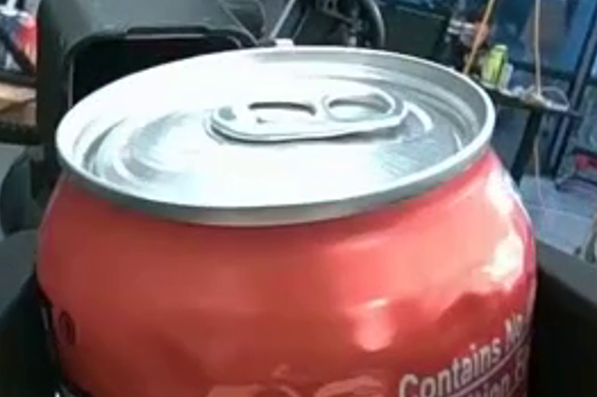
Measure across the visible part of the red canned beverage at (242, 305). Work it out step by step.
Actual span ≈ 5.5 cm
Endpoints: (48, 305), (530, 305)
Apparent span = 530 − 48 = 482 px
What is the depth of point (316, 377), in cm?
7.5
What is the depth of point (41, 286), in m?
0.09
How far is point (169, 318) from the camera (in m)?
0.07
